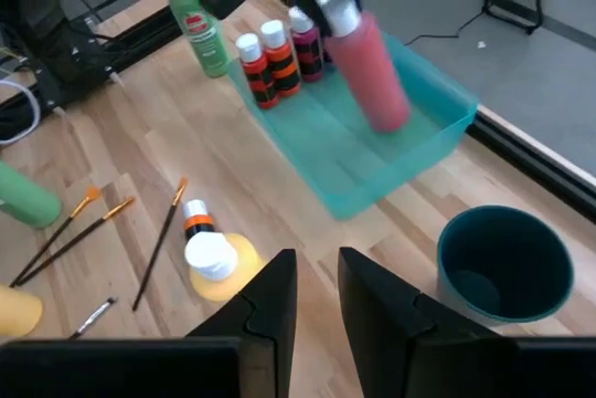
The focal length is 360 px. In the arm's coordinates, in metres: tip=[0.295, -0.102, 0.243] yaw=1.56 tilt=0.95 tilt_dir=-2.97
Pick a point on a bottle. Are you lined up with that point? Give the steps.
Bottle: pixel (376, 72)
Spot straight below the gripper: (372, 369)
Offset right in the image ≈ 0.040 m
Offset up in the image ≈ 0.248 m
Image right, in the arm's axes = (cos(yaw), sin(yaw)) = (cos(1.56), sin(1.56)) = (0.011, 1.000)
Image up, in the arm's axes = (-sin(yaw), cos(yaw)) = (-1.000, 0.011)
Move = offset right × image right + offset up × image up = 0.040 × (0.011, 1.000) + 0.248 × (-1.000, 0.011) = (-0.248, 0.043) m
Target = tip + move = (0.295, -0.102) + (-0.248, 0.043) = (0.047, -0.059) m
Distance to move = √((-0.248)² + 0.043²) = 0.252 m
Lined up (within 0.02 m)? 0.252 ≥ 0.02, so no
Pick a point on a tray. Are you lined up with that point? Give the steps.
Tray: pixel (413, 132)
Spot straight below the gripper: (372, 369)
Offset right in the image ≈ 0.079 m
Offset up in the image ≈ 0.256 m
Image right, in the arm's axes = (cos(yaw), sin(yaw)) = (cos(1.56), sin(1.56)) = (0.011, 1.000)
Image up, in the arm's axes = (-sin(yaw), cos(yaw)) = (-1.000, 0.011)
Move = offset right × image right + offset up × image up = 0.079 × (0.011, 1.000) + 0.256 × (-1.000, 0.011) = (-0.255, 0.082) m
Target = tip + move = (0.295, -0.102) + (-0.255, 0.082) = (0.040, -0.020) m
Distance to move = √((-0.255)² + 0.082²) = 0.268 m
Lined up (within 0.02 m)? 0.268 ≥ 0.02, so no
